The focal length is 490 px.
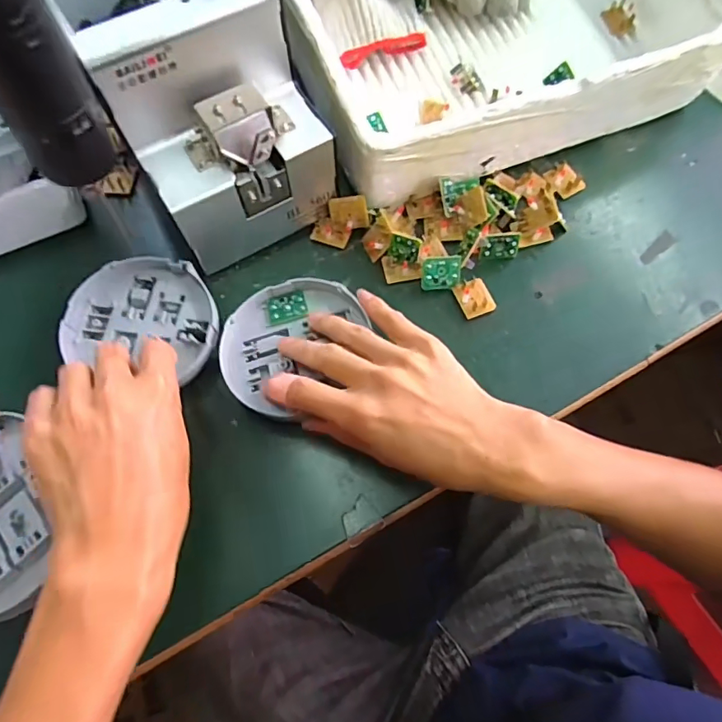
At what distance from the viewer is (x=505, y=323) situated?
36.9 cm

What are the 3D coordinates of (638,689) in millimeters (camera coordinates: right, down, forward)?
(206, 244, 345)

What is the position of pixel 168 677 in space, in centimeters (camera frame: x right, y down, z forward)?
(-30.5, 50.2, 75.9)

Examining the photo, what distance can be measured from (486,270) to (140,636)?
330mm

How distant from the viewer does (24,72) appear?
17.7 centimetres

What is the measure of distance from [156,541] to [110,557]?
2.1 cm

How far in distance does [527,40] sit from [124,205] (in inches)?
15.30

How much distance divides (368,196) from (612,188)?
0.700 feet

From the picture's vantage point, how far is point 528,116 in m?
0.36

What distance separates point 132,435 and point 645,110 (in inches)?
18.42

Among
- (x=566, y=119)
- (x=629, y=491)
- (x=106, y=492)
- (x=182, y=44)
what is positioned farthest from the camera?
(x=566, y=119)

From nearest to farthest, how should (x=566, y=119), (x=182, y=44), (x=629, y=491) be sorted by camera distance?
(x=629, y=491) < (x=182, y=44) < (x=566, y=119)

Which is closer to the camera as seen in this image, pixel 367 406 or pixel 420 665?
pixel 367 406

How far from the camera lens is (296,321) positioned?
355mm

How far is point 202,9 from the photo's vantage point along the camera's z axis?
295 millimetres

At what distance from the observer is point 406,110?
417 mm

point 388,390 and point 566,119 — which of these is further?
point 566,119

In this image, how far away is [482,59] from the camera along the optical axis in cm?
44.3

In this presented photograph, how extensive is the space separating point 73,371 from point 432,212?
0.28m

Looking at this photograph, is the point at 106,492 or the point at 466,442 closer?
the point at 106,492

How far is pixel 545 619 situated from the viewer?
46.4cm

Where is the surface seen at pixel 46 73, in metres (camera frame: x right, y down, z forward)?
(-0.112, -0.102, 0.181)

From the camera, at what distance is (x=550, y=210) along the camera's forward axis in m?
0.38
